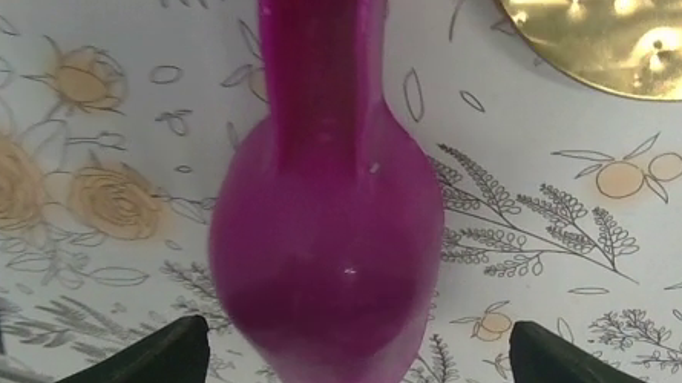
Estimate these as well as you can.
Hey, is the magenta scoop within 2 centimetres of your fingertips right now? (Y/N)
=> N
